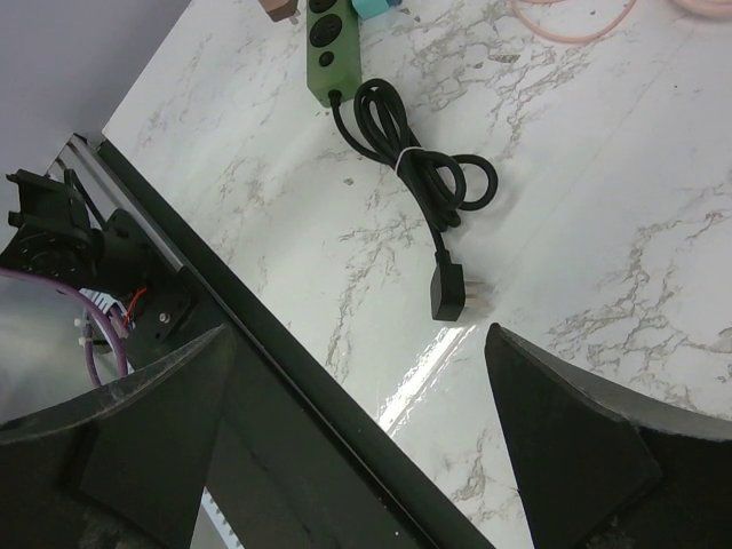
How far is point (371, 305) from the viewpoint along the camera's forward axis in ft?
1.21

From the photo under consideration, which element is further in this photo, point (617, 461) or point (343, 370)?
point (343, 370)

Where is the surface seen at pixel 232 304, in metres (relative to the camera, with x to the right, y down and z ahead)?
(-0.130, 0.029, 0.444)

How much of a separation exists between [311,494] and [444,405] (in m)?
0.13

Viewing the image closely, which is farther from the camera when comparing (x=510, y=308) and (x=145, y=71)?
(x=145, y=71)

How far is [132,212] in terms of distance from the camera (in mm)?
544

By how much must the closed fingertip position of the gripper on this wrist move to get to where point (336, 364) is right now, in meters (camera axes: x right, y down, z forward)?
(-0.020, 0.052, 0.220)

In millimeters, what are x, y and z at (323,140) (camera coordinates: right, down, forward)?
(-40, -133, 439)

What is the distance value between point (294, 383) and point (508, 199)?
9.17 inches

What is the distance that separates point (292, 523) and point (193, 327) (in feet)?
0.68

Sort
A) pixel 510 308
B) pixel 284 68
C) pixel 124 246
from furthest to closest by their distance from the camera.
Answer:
pixel 284 68 > pixel 124 246 > pixel 510 308

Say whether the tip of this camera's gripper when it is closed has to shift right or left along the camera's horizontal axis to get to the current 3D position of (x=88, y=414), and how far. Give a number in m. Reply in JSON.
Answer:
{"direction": "left", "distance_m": 0.047}

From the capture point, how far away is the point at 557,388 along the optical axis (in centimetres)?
9.5

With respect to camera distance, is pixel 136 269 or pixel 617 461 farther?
pixel 136 269

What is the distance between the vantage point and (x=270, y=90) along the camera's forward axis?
1.618 ft

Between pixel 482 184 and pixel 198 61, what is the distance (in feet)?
1.40

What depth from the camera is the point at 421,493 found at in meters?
0.32

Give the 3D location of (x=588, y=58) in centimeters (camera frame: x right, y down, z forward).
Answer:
(17.3, -16.7, 34.0)

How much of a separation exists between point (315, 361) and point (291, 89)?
293mm

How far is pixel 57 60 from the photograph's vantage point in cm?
60.1

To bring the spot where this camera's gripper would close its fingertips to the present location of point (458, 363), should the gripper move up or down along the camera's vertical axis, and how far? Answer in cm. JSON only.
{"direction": "down", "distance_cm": 4.3}

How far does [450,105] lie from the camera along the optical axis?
38.4cm

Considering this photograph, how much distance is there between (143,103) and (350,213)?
39.3 cm

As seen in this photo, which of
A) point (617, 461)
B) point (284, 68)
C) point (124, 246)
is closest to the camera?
point (617, 461)

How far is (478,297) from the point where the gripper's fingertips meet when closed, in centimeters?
20.1

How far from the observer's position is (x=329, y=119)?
0.44m

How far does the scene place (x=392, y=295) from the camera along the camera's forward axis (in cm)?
36.2
